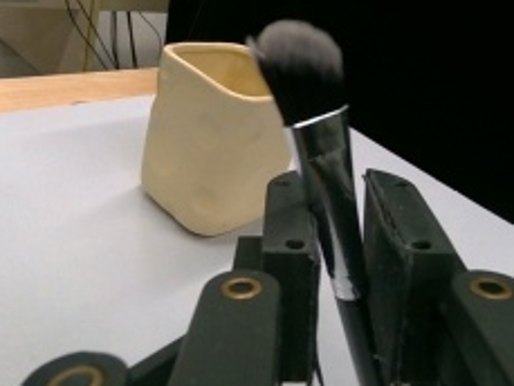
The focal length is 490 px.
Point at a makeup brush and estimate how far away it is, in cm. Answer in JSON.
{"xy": [295, 50], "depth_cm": 8.7}
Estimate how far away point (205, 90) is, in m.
0.283
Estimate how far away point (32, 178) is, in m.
0.332
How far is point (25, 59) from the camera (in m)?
1.789
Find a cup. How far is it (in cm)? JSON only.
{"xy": [216, 155], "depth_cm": 29.5}
